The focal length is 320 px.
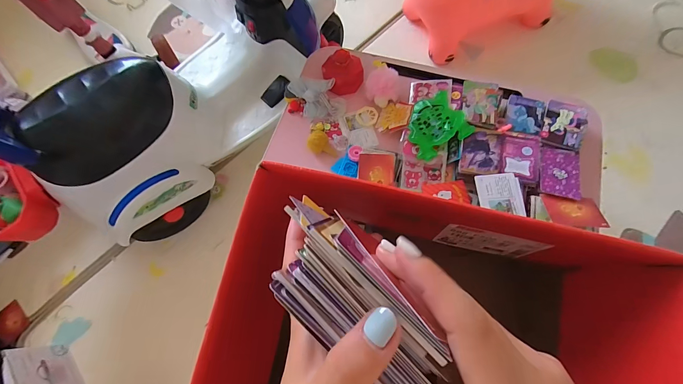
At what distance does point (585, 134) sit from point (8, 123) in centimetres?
101.1

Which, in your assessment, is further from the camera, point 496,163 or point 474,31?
point 474,31

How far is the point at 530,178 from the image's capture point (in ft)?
1.712

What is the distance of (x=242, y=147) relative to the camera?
774 millimetres

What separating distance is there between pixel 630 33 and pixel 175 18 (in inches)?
58.70

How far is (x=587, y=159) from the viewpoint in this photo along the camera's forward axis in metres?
0.560

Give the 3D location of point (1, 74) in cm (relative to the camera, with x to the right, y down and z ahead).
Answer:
(-101.2, -35.0, 94.0)

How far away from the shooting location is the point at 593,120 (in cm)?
57.2

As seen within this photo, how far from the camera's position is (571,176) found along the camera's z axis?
521mm

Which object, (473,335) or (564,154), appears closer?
(473,335)

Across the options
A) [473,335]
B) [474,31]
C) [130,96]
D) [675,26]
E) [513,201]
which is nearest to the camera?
[473,335]

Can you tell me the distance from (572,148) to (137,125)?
812 millimetres

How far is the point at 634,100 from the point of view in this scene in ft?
2.910

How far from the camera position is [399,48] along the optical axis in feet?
3.350

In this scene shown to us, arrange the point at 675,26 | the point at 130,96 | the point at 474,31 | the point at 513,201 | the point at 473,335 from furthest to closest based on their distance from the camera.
1. the point at 675,26
2. the point at 474,31
3. the point at 130,96
4. the point at 513,201
5. the point at 473,335

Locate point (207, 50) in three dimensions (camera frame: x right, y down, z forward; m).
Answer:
(-0.352, -0.371, 0.827)

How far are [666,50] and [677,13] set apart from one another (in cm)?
13.2

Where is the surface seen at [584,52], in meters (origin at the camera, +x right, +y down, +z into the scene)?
(0.733, -0.422, 0.952)

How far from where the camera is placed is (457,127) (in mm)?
552

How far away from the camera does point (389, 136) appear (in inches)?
23.18

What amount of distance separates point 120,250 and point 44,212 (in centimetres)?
21.0

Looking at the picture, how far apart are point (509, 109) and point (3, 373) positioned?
1.084m

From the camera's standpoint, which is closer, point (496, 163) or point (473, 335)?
point (473, 335)
